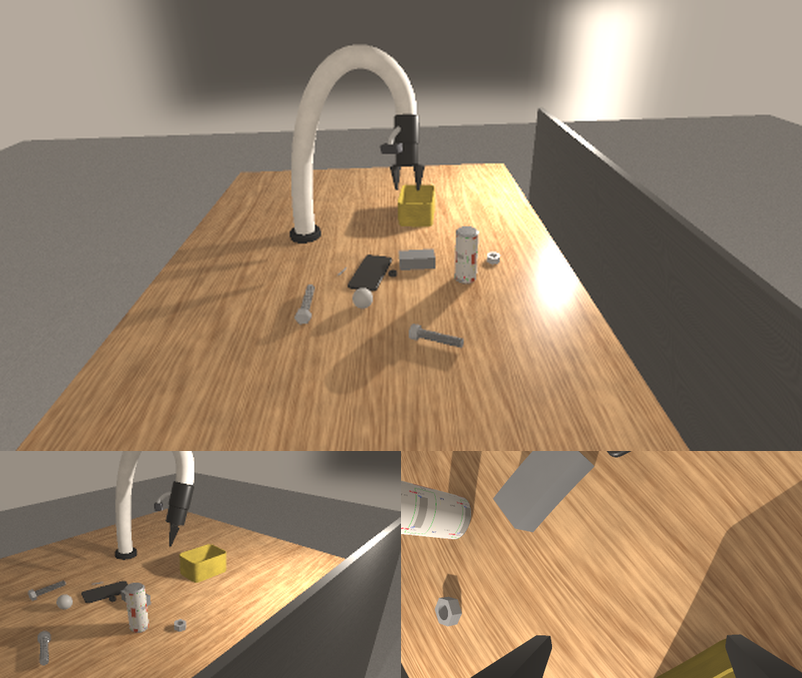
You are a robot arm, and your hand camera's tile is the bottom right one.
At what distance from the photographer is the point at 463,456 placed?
333 millimetres

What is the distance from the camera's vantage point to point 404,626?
376 millimetres

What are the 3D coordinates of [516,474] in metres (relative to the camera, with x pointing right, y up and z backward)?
(-0.083, 0.087, -0.262)

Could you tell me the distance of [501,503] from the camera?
10.51 inches

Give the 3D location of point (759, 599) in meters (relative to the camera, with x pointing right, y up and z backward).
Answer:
(0.134, -0.029, -0.216)

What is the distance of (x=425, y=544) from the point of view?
1.163 feet

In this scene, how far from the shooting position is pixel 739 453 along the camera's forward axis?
0.22 meters

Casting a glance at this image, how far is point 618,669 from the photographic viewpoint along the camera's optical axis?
0.26 metres

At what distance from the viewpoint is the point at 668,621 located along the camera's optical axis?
24.3 centimetres

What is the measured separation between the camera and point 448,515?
28.4cm

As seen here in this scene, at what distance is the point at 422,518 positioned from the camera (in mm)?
253

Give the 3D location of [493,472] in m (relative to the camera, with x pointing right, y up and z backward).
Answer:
(-0.129, 0.108, -0.313)

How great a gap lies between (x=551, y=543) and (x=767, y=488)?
211 mm
